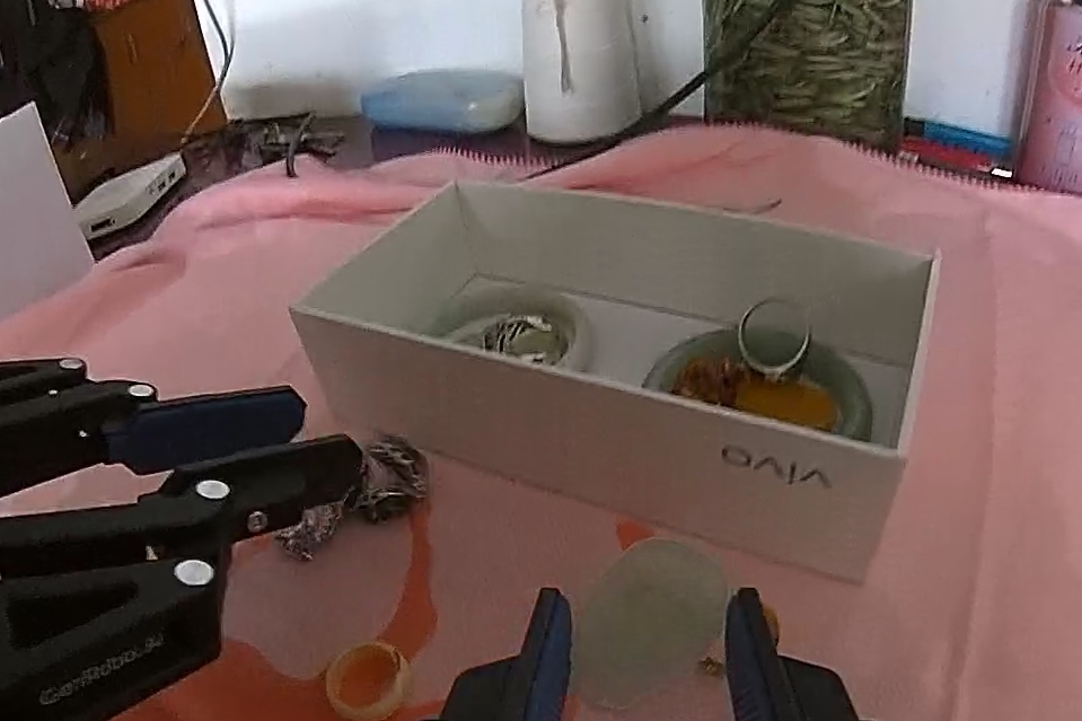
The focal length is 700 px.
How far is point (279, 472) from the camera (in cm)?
14.3
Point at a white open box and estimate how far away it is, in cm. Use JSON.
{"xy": [606, 424], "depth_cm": 17.0}
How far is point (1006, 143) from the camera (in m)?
0.354
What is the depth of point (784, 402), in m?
0.202
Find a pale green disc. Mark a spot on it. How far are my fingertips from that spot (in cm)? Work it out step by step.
Where the fingertips would meet: pixel (651, 632), depth: about 12.9 cm
Pale green disc: pixel (651, 627), depth: about 12.6 cm
Ahead = object depth - fingertip depth = 12.6 - 12.9 = -0.3 cm
Right of the fingertips: about 0.0 cm
Down from the fingertips: about -0.2 cm
Total distance = sqrt(ahead^2 + right^2 + down^2) = sqrt((-0.3)^2 + 0.0^2 + (-0.2)^2) = 0.4 cm
